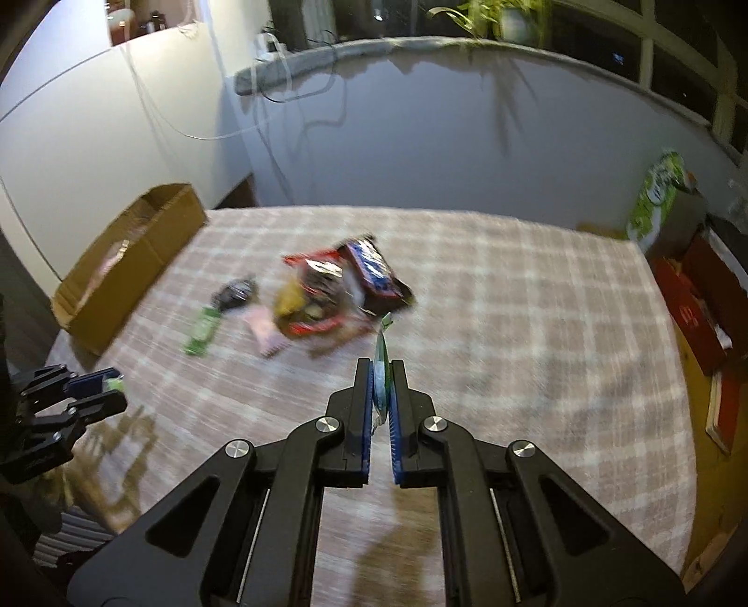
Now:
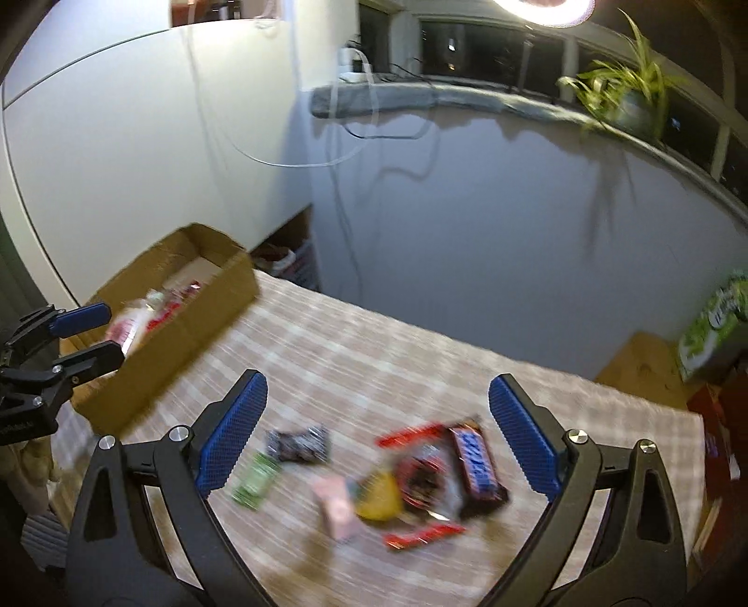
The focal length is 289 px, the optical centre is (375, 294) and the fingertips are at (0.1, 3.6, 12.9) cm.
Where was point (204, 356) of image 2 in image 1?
[168, 270]
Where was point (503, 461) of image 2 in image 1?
[403, 270]
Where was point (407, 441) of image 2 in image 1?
[310, 258]
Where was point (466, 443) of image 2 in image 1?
[359, 251]
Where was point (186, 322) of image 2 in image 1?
[151, 241]
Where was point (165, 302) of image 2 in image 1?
[133, 238]
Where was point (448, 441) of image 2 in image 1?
[346, 256]
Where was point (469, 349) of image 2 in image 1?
[367, 208]
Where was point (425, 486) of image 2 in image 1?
[324, 281]
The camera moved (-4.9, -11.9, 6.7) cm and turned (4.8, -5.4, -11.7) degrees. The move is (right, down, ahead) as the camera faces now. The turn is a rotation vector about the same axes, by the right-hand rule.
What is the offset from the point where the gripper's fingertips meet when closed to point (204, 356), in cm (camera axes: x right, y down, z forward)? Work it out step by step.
Match in image 1: (168, 270)
Lens distortion: too large to triangulate
Estimated depth ≈ 25.4 cm
Right of the camera ≈ -17.7 cm
Down from the camera ≈ 6.4 cm
Offset = (right, down, depth) - fingertips = (-17.7, 6.4, 25.4) - (0.1, 3.6, 12.9) = (-17.8, 2.8, 12.5) cm
Is that point where the fingertips would close? no
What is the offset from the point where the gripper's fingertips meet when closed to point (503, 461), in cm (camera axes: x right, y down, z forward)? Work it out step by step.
Match in image 1: (403, 270)
Lens distortion: too large to triangulate
Estimated depth ≈ 17.7 cm
Right of the camera ≈ 9.7 cm
Down from the camera ≈ 12.7 cm
Offset = (right, down, depth) - fingertips = (9.7, 12.7, 17.7) - (0.1, 3.6, 12.9) = (9.6, 9.1, 4.8) cm
Is that point where the fingertips would close? no
